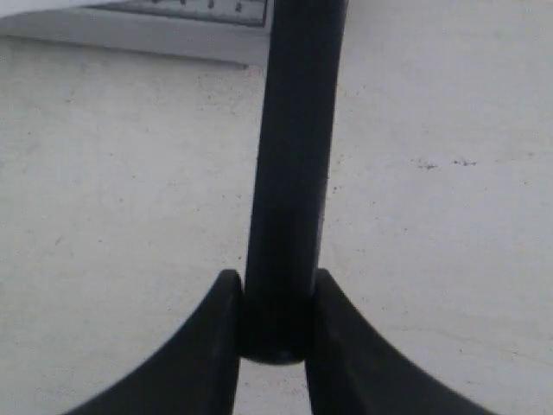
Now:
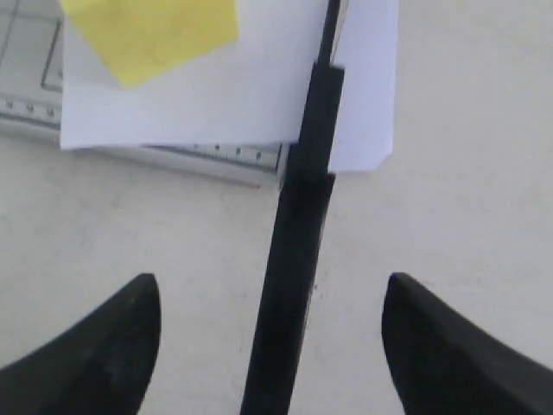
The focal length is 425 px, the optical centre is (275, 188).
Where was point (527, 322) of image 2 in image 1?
out of view
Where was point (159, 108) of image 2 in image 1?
out of view
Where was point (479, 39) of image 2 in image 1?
out of view
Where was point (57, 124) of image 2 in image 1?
out of view
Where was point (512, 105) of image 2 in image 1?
out of view
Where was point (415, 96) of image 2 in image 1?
out of view
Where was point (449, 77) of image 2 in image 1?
out of view
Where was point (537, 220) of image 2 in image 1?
out of view
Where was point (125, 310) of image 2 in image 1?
on the gripper
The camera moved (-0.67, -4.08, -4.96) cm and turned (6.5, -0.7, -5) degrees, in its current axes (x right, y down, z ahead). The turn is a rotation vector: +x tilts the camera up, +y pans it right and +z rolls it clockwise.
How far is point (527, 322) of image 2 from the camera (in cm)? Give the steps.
Match in image 1: out of view, so can't triangulate
Depth by eye ≈ 22.7 cm
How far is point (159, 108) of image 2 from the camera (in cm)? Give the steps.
Match in image 1: out of view, so can't triangulate
Depth by eye ≈ 20.4 cm
